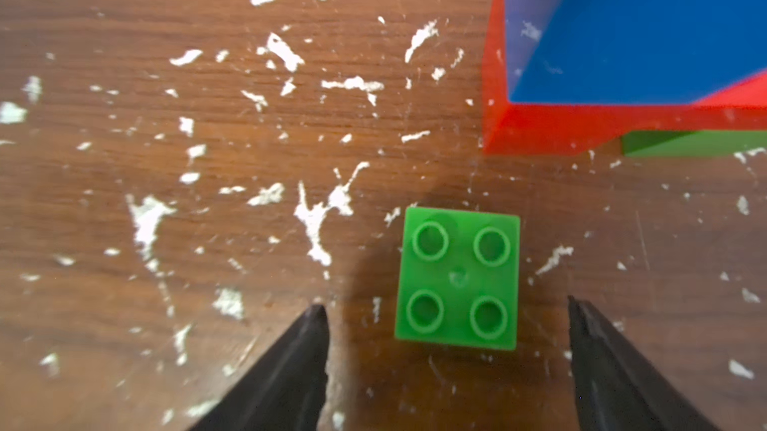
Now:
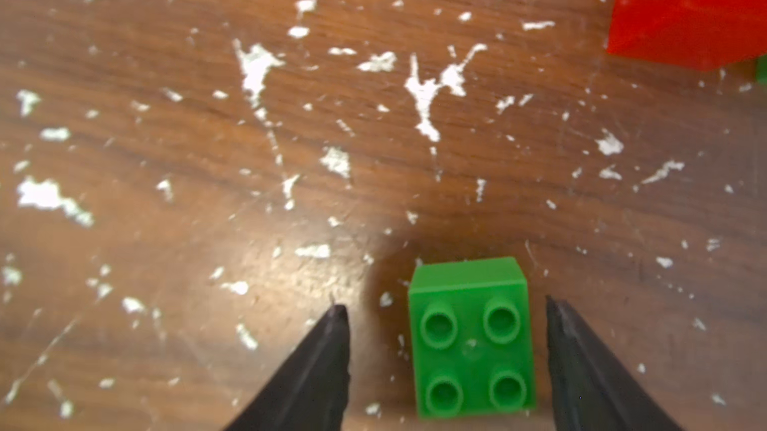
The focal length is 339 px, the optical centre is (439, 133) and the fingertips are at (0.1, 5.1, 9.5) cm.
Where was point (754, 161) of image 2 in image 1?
[640, 233]
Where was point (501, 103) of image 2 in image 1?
[389, 215]
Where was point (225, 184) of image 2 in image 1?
[114, 348]
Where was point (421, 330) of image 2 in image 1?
out of view
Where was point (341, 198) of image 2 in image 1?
[235, 342]
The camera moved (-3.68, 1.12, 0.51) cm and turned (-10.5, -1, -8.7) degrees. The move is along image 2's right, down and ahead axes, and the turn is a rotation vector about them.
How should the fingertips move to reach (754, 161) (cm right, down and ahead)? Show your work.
In image 1: (640, 233)
Lens distortion: small
Corrected for the turn = (640, 233) rotated by (10.5, 1, 8.7) degrees = (627, 197)
Parallax in x = 627 − 754 = -127 px
Pixels from centre = 627 − 439 = 188 px
Depth = (focal length × move right − pixels from centre × move ahead) ÷ parallax = (339 × (-3.68) − 188 × 0.51) ÷ (-127) = (-1247.52 − 95.88) ÷ (-127) = -1343.4 ÷ (-127) = 10.6 cm
Right of the camera = (x − centre x) × depth ÷ focal length = (754 − 439) × 10.6 ÷ 339 = 9.8 cm
Down from the camera = (y − centre y) × depth ÷ focal length = (161 − 133) × 10.6 ÷ 339 = 0.9 cm
From the fingertips = (right, down, depth) − fingertips = (9.8, 0.9, 10.6) − (0.1, 5.1, 9.5) = (9.7, -4.2, 1.1) cm
Would the fingertips close on that exact spot? no
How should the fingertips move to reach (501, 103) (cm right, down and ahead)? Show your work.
In image 1: (389, 215)
Lens distortion: small
Corrected for the turn = (389, 215) rotated by (10.5, 1, 8.7) degrees = (389, 144)
Parallax in x = 389 − 501 = -112 px
Pixels from centre = 389 − 439 = -50 px
Depth = (focal length × move right − pixels from centre × move ahead) ÷ parallax = (339 × (-3.68) − (-50) × 0.51) ÷ (-112) = (-1247.52 − (-25.5)) ÷ (-112) = -1222.02 ÷ (-112) = 10.9 cm
Right of the camera = (x − centre x) × depth ÷ focal length = (501 − 439) × 10.9 ÷ 339 = 2.0 cm
Down from the camera = (y − centre y) × depth ÷ focal length = (103 − 133) × 10.9 ÷ 339 = -1.0 cm
From the fingertips = (right, down, depth) − fingertips = (2.0, -1.0, 10.9) − (0.1, 5.1, 9.5) = (1.9, -6.1, 1.4) cm
Would the fingertips close on that exact spot? no
